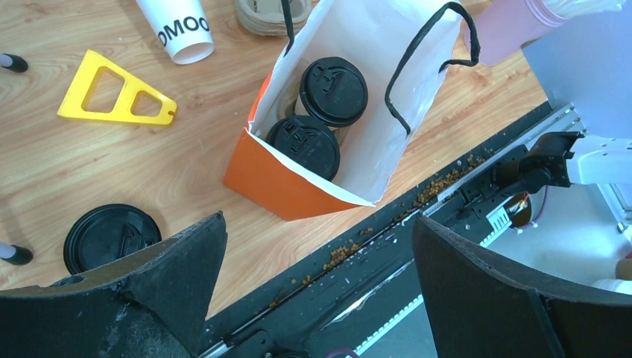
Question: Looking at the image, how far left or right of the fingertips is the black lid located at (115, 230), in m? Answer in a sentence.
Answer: Measured left/right from the fingertips, the black lid located at (115, 230) sits 0.234 metres left.

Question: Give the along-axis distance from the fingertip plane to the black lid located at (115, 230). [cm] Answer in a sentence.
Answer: To be level with the black lid located at (115, 230), the gripper must still advance 10.4 centimetres.

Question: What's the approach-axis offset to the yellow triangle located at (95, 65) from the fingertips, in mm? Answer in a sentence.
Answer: The yellow triangle located at (95, 65) lies ahead of the gripper tips, along the gripper axis, by 295 millimetres.

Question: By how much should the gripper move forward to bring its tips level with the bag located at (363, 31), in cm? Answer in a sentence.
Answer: In the pointing direction, the distance still to close between the jaws and the bag located at (363, 31) is 28.8 centimetres.

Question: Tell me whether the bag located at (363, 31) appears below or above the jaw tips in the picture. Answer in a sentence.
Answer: The bag located at (363, 31) appears above the jaw tips in the picture.

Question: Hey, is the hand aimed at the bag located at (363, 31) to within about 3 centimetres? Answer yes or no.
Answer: No

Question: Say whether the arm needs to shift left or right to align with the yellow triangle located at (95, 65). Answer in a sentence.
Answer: From the hand's current position, the yellow triangle located at (95, 65) is to the left.

